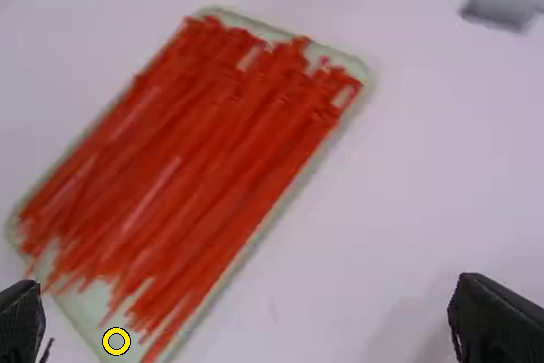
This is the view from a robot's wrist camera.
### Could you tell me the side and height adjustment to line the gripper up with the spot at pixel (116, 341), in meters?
0.118 left; 0.251 down

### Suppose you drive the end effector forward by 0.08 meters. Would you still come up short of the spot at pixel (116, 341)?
yes

